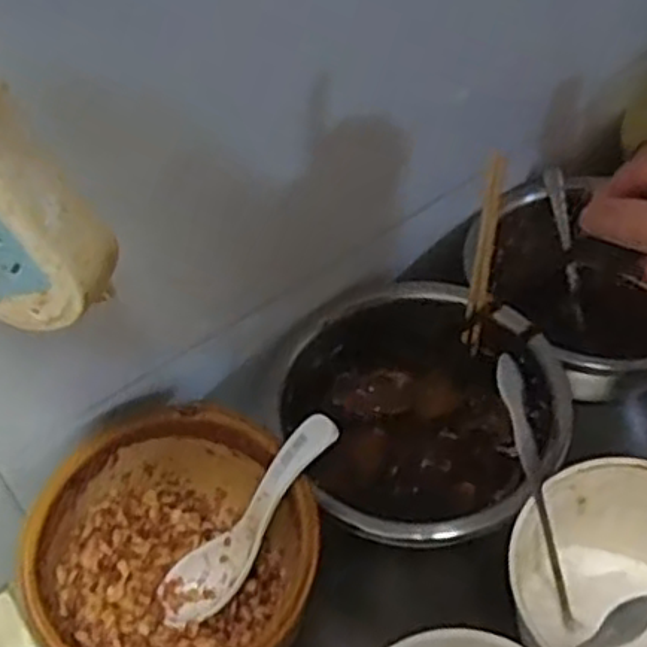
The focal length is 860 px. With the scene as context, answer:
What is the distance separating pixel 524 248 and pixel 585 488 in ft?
0.69

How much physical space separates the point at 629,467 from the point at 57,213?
0.33 metres

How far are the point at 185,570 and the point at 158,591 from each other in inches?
0.71

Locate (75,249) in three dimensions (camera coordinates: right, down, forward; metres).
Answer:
(-0.081, -0.025, 0.276)

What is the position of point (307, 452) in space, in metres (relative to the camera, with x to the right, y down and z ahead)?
(-0.009, 0.065, 0.453)

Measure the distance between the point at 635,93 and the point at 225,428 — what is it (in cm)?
40.2

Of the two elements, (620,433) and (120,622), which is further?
(620,433)

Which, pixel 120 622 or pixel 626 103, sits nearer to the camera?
pixel 120 622

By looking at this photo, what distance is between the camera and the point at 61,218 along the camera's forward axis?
27.2 cm

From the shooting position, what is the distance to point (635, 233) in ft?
1.27

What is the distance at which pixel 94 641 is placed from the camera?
1.437 feet

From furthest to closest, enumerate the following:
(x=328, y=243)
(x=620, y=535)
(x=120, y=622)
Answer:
(x=328, y=243)
(x=620, y=535)
(x=120, y=622)

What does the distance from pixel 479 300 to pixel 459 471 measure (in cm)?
11.2

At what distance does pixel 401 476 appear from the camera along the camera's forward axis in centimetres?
51.1

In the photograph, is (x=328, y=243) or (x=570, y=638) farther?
(x=328, y=243)

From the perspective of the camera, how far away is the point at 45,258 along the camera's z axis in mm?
271

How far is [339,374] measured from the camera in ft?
1.82

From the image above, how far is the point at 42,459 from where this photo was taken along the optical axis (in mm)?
478

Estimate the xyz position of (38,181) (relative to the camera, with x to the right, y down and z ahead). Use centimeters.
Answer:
(-9.1, -4.6, 26.5)

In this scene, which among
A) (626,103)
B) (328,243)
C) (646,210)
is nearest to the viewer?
(646,210)

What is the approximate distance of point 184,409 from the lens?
486 millimetres

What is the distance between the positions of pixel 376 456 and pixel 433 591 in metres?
0.12

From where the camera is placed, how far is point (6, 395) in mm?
450
